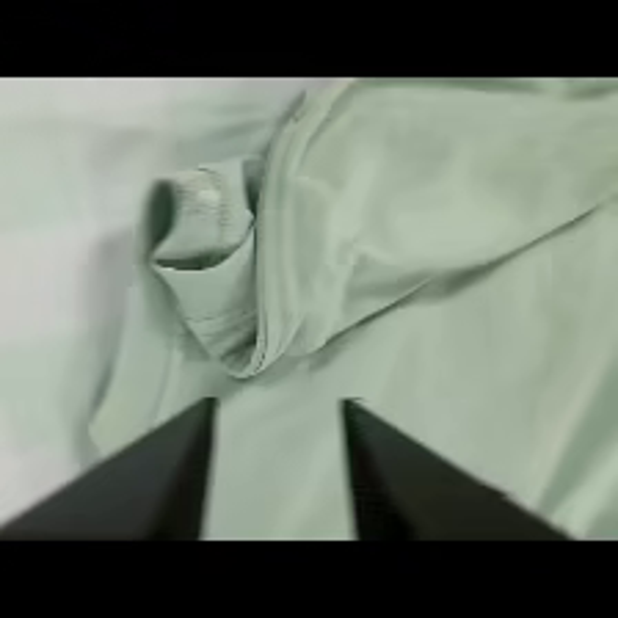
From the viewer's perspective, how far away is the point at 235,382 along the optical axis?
276 millimetres

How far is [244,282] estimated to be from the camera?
0.861 feet

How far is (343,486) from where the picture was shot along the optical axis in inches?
12.05

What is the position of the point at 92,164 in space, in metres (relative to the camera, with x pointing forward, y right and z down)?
(0.241, -0.071, -0.057)

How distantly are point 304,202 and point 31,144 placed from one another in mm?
108

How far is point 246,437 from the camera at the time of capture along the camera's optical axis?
0.924 ft

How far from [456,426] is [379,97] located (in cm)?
16.4

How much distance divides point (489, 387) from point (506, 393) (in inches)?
0.50

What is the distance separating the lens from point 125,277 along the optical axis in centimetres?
25.1

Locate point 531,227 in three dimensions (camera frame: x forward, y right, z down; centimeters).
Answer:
(34.1, 12.5, -4.7)

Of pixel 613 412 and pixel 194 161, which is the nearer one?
pixel 194 161

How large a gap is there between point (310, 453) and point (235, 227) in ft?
0.360

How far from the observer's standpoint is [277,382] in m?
0.285

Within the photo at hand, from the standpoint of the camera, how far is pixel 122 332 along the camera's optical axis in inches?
9.91

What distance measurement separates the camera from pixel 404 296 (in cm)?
31.0

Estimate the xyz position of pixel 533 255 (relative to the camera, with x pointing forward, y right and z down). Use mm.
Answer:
(350, 130, -34)

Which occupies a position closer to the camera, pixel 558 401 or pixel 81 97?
pixel 81 97

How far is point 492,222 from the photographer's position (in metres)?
0.328

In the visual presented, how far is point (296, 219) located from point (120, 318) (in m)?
0.082

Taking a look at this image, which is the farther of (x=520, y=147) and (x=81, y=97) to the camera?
(x=520, y=147)

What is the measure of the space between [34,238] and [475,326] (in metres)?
0.212
